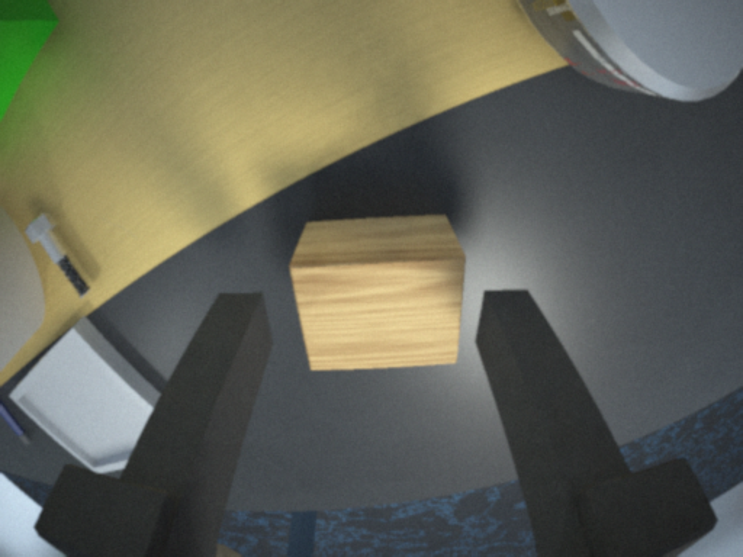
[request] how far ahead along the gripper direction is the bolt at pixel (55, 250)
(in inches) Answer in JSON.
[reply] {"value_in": 0.8}
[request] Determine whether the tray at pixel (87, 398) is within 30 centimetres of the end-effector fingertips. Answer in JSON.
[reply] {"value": true}
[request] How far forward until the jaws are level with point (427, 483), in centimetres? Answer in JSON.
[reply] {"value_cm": 3.1}
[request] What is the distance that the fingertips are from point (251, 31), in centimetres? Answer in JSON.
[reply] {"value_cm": 9.5}
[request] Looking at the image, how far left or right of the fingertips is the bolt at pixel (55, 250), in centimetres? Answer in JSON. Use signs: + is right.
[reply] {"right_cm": -13.4}
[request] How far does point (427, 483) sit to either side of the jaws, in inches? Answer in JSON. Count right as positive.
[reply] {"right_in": 1.4}
